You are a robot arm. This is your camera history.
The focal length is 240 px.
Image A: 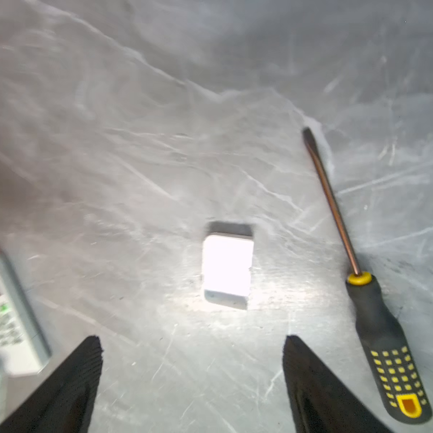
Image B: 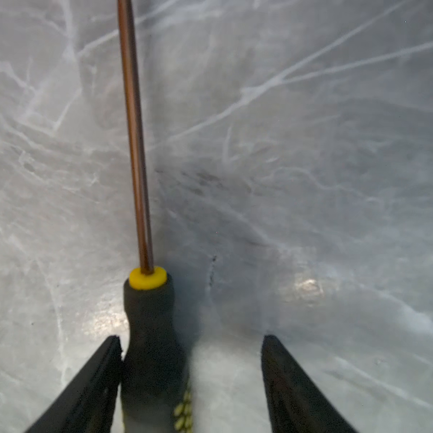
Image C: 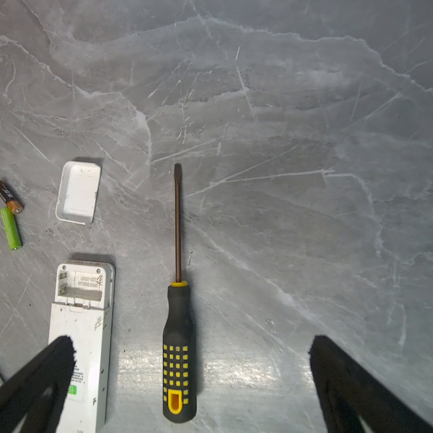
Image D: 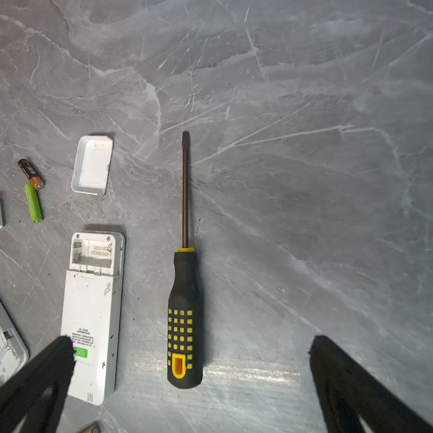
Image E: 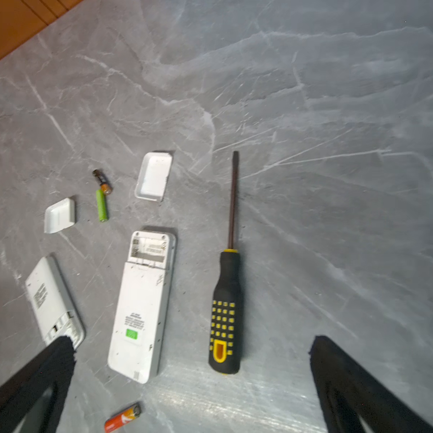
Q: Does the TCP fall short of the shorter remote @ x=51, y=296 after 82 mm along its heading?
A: yes
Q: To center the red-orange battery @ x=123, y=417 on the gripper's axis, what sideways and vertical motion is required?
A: Aligning the claw with the red-orange battery @ x=123, y=417 in the gripper frame takes 65 mm to the left and 195 mm down.
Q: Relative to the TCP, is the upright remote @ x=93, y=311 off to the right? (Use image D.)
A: no
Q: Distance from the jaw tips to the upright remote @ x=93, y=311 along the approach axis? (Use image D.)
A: For the fingertips to be even with the upright remote @ x=93, y=311, the arm must advance 95 mm.
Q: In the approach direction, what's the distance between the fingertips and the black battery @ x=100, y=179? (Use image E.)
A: Along the tool axis, the black battery @ x=100, y=179 sits beyond the tool tip by 258 mm.
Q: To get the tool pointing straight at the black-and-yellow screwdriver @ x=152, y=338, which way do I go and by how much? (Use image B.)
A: To aim the arm at the black-and-yellow screwdriver @ x=152, y=338, jog it 12 mm to the left and 13 mm up.
